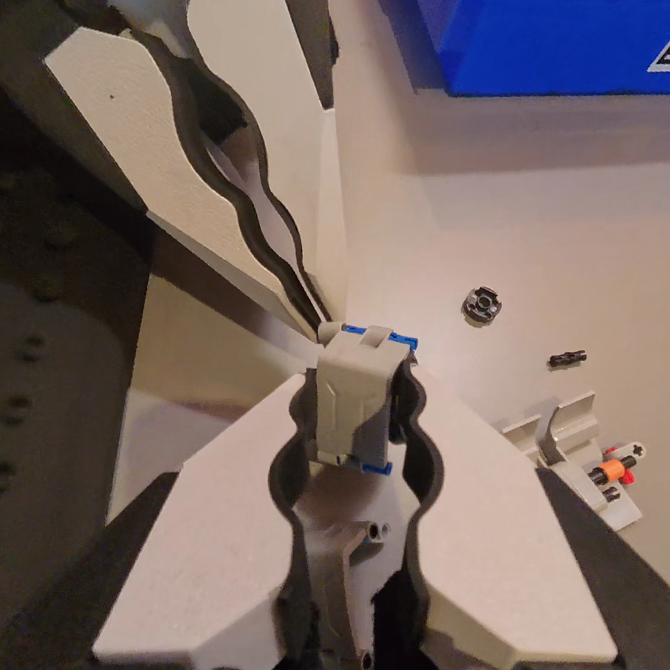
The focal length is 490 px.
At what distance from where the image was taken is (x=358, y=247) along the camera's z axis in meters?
0.232

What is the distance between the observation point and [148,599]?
0.210ft

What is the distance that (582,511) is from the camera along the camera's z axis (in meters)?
0.079

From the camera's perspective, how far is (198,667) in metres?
0.056

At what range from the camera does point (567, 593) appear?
0.207ft

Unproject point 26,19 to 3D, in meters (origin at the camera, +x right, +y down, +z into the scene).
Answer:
(-0.075, -0.074, 0.140)

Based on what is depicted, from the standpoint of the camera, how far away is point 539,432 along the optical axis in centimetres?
19.8

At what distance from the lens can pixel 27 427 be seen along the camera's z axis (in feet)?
0.503

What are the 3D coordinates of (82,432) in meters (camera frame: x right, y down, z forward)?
(-0.081, 0.034, 0.159)

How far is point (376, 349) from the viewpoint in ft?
0.477

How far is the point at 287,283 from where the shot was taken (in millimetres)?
156
